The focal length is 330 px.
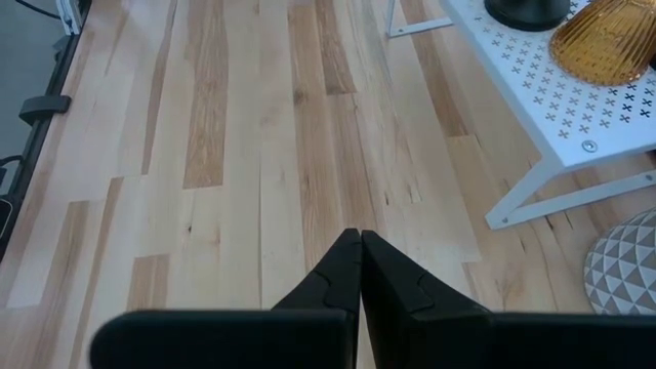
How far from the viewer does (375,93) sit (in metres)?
0.432

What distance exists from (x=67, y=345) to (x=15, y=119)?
32.0 cm

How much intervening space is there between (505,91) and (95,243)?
422 millimetres

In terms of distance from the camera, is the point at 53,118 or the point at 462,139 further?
the point at 53,118

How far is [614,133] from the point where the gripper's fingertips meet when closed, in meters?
0.229

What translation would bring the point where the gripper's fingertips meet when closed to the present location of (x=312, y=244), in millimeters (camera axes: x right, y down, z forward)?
(-28, 41, 235)

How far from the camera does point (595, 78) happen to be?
247 millimetres

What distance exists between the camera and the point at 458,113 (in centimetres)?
41.3

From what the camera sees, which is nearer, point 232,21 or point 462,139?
point 462,139

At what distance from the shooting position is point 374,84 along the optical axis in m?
0.440

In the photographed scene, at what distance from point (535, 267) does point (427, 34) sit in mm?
343

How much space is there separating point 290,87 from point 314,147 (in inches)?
3.99

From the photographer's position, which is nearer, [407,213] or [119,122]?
[407,213]

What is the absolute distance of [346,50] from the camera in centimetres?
47.1

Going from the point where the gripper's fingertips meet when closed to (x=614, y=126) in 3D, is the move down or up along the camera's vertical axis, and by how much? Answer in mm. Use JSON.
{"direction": "up", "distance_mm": 61}

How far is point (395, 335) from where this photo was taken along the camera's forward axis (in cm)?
6.5

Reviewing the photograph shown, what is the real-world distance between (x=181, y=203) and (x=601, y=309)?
1.383 feet

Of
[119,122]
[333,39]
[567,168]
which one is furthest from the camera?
[333,39]

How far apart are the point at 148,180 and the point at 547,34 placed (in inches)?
16.80

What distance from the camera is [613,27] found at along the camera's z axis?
9.01 inches

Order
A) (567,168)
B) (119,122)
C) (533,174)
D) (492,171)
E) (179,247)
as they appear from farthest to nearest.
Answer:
1. (119,122)
2. (492,171)
3. (179,247)
4. (533,174)
5. (567,168)

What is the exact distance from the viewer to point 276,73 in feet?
1.496

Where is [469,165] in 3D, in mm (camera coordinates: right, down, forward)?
(161, -24, 378)

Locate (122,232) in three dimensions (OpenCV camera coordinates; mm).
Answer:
(-224, 49, 358)

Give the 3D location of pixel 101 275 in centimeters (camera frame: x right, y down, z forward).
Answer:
(-23.2, 9.1, 33.7)

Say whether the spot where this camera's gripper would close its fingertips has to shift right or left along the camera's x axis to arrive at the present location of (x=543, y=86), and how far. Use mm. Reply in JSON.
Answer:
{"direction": "right", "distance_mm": 153}

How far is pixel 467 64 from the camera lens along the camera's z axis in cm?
45.0
